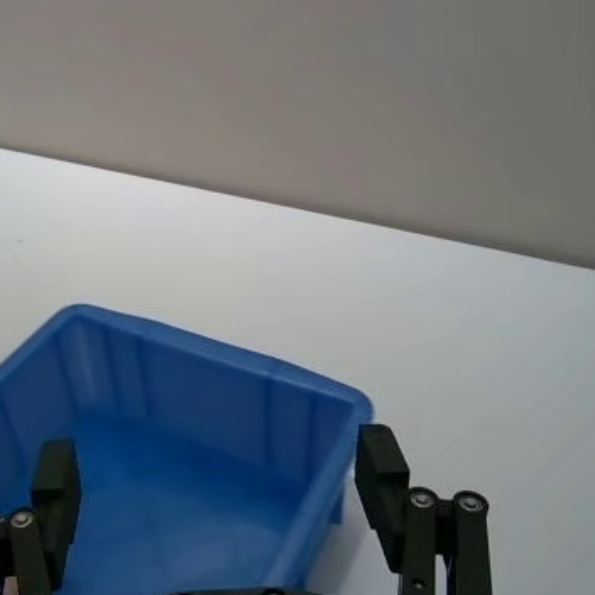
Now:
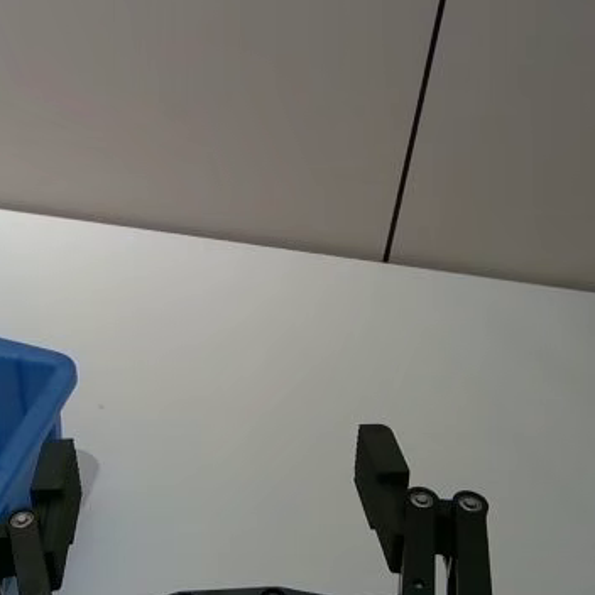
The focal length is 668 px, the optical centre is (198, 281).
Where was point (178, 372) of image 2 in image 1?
[458, 405]
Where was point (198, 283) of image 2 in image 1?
[478, 302]
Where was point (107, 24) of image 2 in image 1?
[401, 18]
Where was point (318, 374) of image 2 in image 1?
out of view
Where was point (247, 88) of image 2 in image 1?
[559, 89]
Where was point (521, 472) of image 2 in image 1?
out of view
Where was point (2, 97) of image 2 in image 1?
[279, 92]
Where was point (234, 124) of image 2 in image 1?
[536, 128]
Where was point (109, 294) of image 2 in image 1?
[379, 307]
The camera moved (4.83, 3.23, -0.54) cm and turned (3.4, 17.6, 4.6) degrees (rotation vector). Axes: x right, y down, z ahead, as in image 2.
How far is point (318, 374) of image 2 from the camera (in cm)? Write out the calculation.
Same point in image 1: out of view, so can't triangulate
Estimated depth ≈ 42.8 cm
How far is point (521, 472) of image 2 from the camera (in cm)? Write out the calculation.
Same point in image 1: out of view, so can't triangulate
Estimated depth ≈ 36.7 cm
